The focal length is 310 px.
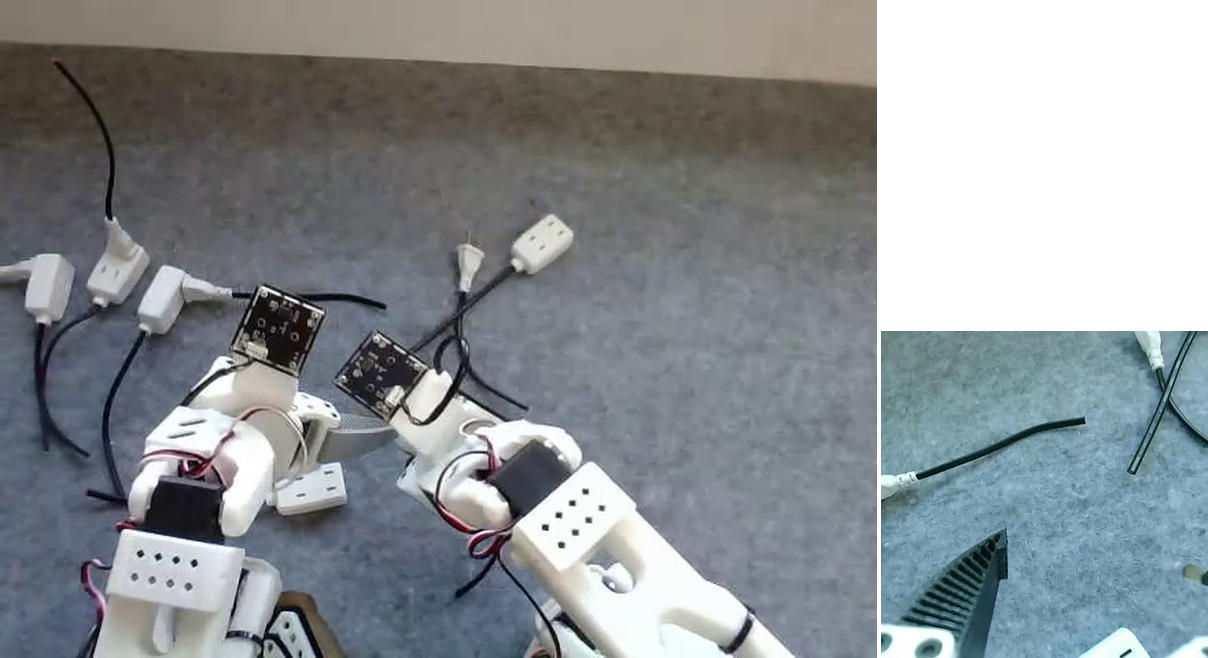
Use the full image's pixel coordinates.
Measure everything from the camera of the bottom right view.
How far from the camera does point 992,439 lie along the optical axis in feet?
0.753

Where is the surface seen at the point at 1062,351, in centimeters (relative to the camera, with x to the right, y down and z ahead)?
(1.4, -11.4, 24.8)

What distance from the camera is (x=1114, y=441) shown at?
0.709 ft

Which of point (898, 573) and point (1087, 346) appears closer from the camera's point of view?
point (898, 573)

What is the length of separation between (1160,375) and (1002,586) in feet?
0.592

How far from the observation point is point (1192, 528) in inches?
7.48

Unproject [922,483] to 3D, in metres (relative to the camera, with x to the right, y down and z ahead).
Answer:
(-0.091, -0.008, 0.225)

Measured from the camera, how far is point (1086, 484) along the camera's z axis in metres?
0.208

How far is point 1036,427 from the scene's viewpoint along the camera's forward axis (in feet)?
0.740

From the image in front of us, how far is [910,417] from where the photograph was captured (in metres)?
0.246

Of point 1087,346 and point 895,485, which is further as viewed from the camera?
point 1087,346

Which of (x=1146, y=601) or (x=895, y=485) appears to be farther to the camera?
(x=895, y=485)

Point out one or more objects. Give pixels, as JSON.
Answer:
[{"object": "short black cable", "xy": [1006, 440]}]

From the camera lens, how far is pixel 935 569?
20.2 centimetres

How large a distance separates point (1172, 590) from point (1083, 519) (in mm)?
64

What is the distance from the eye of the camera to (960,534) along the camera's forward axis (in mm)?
208

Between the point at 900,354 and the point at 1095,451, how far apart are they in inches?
7.79

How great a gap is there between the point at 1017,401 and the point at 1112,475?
9.3 cm
